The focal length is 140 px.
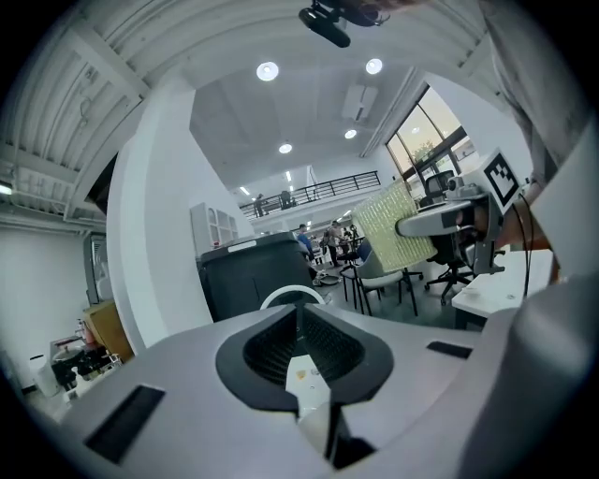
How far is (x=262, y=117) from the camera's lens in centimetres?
425.9

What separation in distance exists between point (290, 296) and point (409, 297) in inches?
62.83

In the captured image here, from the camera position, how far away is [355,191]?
251.61 inches

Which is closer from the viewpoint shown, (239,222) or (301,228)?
(239,222)

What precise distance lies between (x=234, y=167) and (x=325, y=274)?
5920 mm

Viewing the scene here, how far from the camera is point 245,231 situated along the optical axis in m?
3.652

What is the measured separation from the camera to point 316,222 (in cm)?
684.6

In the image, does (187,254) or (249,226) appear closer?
(187,254)

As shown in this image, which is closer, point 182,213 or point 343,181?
point 182,213

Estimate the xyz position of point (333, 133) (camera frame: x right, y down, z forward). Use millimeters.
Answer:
(1530, -4606, 5374)

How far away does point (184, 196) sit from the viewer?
553mm

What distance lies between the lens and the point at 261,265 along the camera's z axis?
64.5 centimetres

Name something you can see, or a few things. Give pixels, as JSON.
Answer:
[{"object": "pale handle", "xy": [317, 412]}]

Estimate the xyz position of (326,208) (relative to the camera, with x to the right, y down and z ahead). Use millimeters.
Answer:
(1250, -1330, 6410)

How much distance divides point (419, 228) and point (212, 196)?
296.1cm

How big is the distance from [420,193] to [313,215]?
188.97 inches

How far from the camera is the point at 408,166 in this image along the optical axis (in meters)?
4.938

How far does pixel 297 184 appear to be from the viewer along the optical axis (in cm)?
685.6
